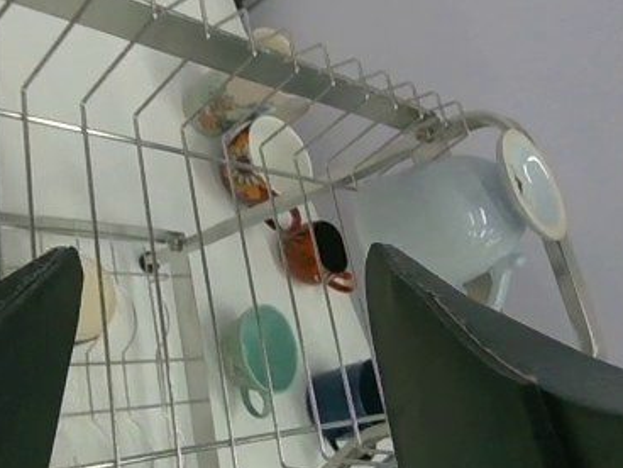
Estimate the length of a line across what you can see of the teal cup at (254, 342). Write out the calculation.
Physical size ≈ 9.1 cm
Endpoints: (240, 317), (281, 391)
Size in pixels = sqrt((281 - 240)^2 + (391 - 317)^2) = 85 px
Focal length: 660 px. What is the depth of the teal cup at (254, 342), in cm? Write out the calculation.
Distance = focal length * physical size / size in pixels = 660 * 9.1 / 85 = 70.7 cm
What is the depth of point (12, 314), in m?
0.10
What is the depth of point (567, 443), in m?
0.06
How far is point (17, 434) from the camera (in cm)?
10.7
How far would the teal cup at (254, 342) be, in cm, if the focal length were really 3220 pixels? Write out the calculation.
Distance = focal length * physical size / size in pixels = 3220 * 9.1 / 85 = 344.7 cm
